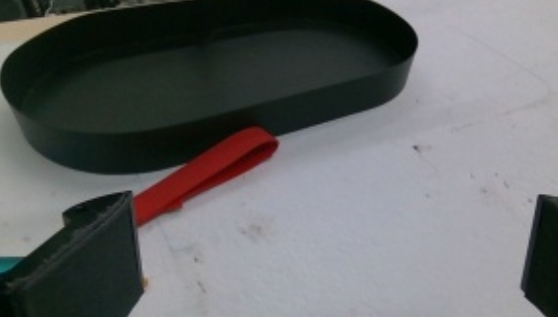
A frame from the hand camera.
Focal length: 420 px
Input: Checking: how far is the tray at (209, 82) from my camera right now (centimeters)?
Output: 32.3 cm
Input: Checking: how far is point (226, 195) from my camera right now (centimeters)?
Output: 23.9 cm
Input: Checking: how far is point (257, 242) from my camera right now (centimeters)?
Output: 21.6 cm
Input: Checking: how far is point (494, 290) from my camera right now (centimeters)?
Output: 20.0 cm
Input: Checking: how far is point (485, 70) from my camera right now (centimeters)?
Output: 36.6 cm
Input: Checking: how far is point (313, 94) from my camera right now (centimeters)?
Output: 27.3 cm
